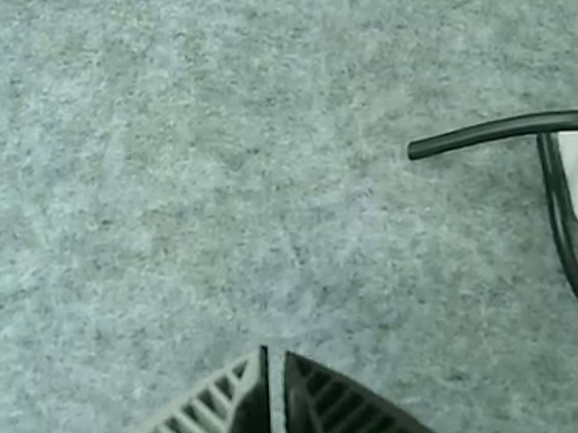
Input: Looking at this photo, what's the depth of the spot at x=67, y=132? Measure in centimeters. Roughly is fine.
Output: 19
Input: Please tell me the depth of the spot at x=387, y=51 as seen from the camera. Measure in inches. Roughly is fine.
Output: 8
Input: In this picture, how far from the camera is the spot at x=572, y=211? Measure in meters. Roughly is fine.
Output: 0.18
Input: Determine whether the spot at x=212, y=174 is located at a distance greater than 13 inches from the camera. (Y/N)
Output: N
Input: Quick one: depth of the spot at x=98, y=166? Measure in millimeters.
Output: 189
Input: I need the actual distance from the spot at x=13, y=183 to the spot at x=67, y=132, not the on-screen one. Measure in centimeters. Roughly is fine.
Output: 2
